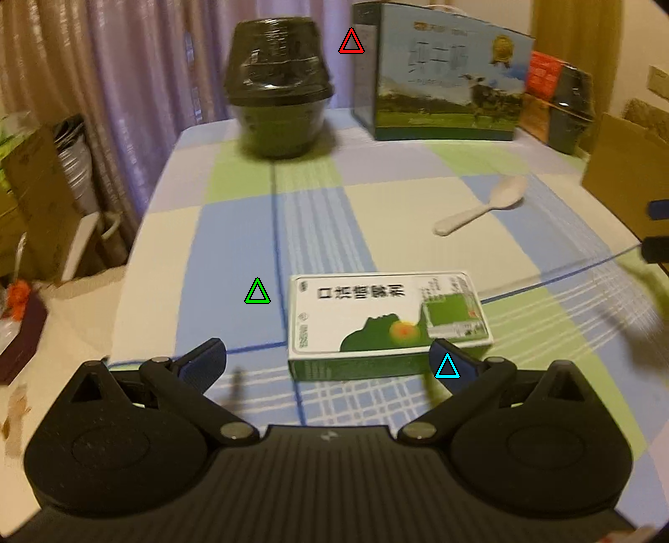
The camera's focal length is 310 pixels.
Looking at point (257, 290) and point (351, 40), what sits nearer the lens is point (257, 290).
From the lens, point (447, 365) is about 12 cm away.
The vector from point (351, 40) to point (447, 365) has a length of 49 cm.
